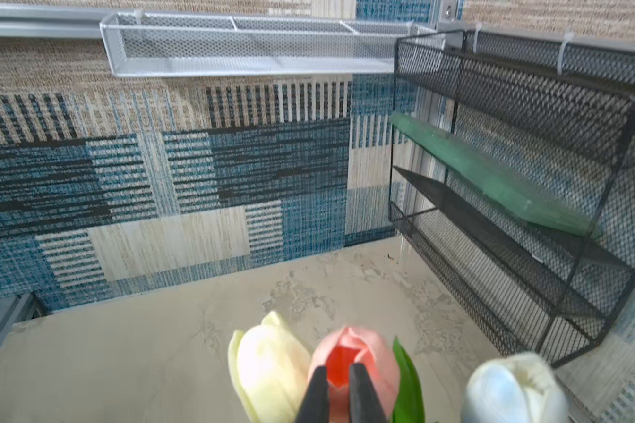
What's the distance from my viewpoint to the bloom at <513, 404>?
4.4 inches

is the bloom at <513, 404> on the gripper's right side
yes

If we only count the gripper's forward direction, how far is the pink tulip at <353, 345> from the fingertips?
0.5 inches

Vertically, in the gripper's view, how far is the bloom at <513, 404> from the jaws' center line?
down 0.8 inches

